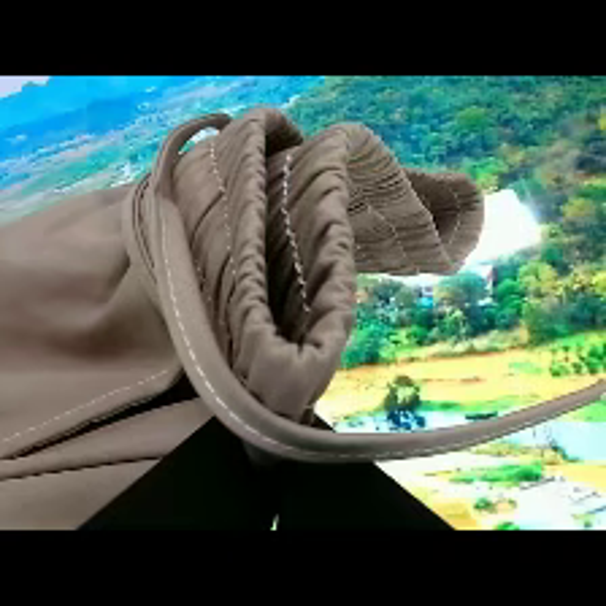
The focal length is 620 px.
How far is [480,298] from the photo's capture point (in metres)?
0.484

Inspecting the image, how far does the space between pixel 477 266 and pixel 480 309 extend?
0.118 ft

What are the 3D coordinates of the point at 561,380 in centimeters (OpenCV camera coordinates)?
(21.7, 3.2, 45.3)

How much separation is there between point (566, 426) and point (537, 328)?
0.074 meters

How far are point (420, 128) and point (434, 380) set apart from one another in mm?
220

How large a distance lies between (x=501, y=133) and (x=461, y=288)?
139 mm

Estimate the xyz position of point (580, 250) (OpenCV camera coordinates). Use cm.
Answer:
(24.3, -6.6, 47.6)

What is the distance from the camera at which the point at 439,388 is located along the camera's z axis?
0.471 metres

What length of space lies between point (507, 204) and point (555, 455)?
0.199m

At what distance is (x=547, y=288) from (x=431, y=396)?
122 mm

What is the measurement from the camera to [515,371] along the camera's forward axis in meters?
0.462

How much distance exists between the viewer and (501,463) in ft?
1.484

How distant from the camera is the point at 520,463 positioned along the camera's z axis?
1.474 ft

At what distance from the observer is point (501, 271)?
486 mm

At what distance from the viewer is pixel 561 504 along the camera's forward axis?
0.436m

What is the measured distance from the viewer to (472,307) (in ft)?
1.588

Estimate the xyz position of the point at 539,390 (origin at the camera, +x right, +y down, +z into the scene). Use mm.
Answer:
(202, 40, 454)

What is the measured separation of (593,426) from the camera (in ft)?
1.458
